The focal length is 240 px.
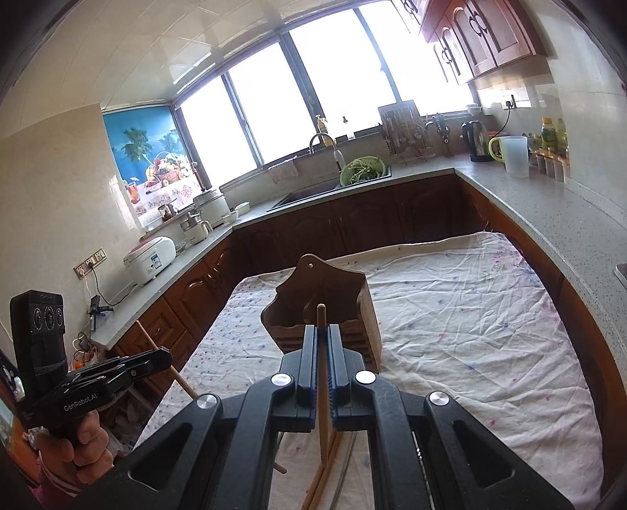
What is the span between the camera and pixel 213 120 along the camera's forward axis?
1.898m

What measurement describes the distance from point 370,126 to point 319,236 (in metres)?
1.027

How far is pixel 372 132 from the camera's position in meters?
1.563

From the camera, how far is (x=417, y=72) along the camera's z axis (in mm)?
1288

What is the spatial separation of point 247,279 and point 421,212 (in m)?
0.963

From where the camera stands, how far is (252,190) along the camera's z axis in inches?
79.36

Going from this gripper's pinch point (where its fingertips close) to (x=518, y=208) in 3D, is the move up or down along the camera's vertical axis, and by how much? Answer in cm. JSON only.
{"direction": "up", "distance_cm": 20.3}

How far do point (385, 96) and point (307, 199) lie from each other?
1.112m

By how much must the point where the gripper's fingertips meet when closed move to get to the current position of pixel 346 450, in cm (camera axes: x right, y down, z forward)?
(3.4, 19.8, 11.8)

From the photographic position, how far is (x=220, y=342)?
55.3 centimetres

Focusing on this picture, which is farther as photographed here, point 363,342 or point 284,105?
point 284,105

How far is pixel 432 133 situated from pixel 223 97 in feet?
6.152

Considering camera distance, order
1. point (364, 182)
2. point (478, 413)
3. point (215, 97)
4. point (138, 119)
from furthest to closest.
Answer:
point (215, 97), point (138, 119), point (364, 182), point (478, 413)

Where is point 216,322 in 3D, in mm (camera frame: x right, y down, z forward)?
(-295, 154, 643)

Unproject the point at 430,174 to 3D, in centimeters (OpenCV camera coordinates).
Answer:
(57.3, -48.8, 108.2)

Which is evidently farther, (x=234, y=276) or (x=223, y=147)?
(x=223, y=147)

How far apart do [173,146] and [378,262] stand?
2.381m

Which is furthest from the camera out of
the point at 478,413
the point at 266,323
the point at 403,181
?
the point at 403,181

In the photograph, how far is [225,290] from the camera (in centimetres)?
145.0

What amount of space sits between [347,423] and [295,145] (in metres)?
2.166

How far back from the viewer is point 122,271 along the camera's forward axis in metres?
1.250

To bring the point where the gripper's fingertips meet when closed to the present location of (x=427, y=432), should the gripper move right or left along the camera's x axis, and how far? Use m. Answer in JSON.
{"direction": "right", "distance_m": 0.035}

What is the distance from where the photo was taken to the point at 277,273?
0.731 m

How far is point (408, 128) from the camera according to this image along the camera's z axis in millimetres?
1277

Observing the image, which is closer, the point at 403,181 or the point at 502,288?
the point at 502,288

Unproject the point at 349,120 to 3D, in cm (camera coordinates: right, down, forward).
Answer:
(24.6, -118.5, 165.0)

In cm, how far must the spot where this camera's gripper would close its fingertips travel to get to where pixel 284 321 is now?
24.7
